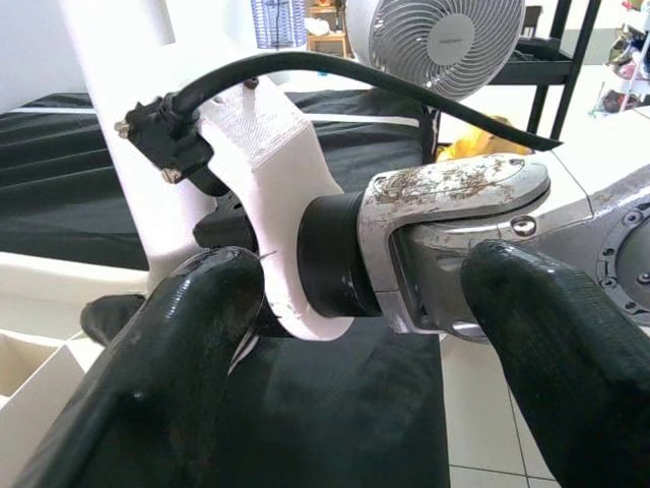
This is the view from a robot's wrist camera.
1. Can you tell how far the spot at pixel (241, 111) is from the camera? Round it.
5 in
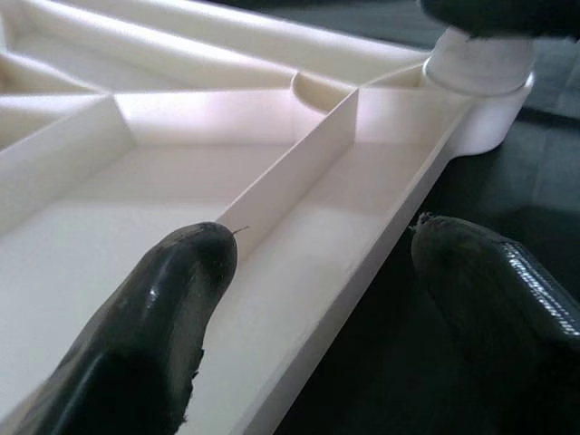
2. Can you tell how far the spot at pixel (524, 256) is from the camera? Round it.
3 in
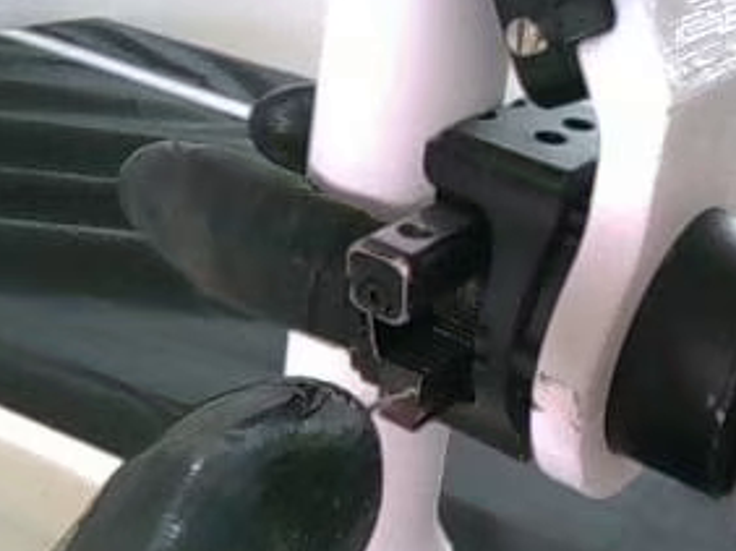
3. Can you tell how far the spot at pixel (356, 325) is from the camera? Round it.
7 in
